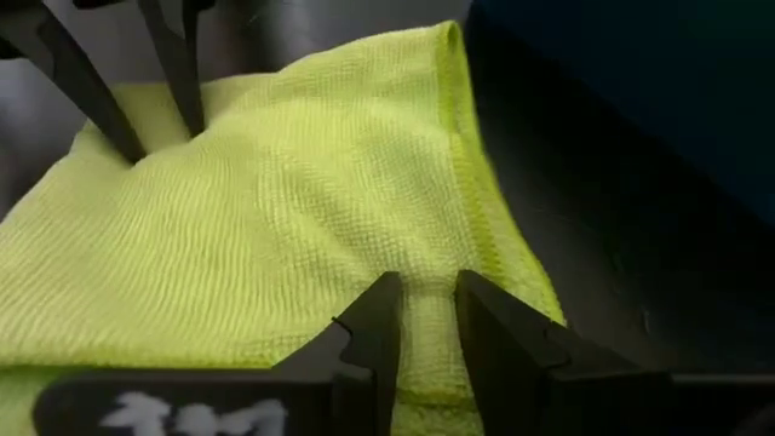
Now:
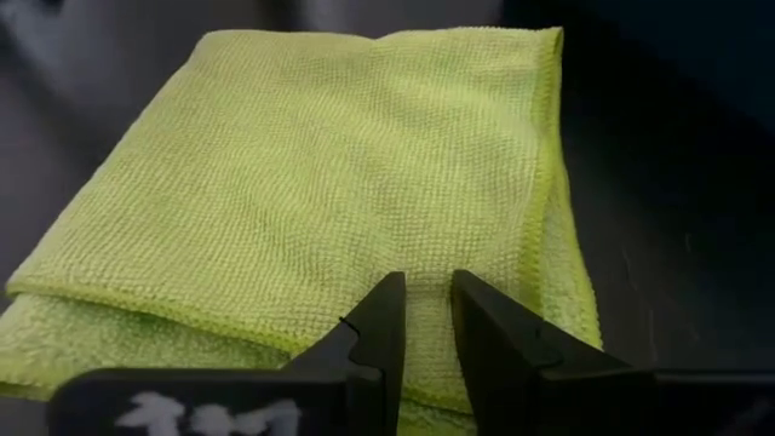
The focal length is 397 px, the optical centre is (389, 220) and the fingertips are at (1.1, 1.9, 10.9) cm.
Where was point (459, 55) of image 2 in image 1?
[362, 67]
